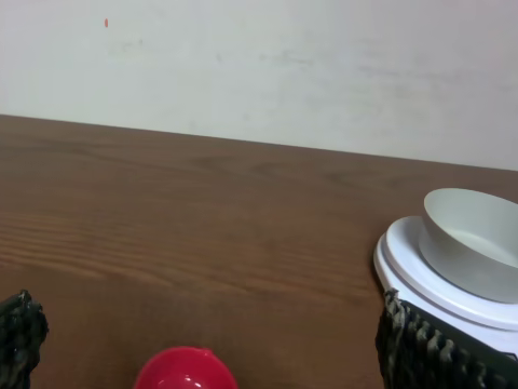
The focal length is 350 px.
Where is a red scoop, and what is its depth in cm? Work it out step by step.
Location: (183, 367)
Edges: (144, 367), (226, 367)
Span in the image = 226 − 144 = 82 px
Real span ≈ 5.1 cm
Distance = focal length × real span / span in the image = 350 × 5.1 / 82 = 21.8 cm
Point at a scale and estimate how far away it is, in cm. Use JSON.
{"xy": [515, 327], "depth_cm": 27.6}
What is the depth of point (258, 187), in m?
0.479
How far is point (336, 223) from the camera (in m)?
0.425
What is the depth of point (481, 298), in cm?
28.3
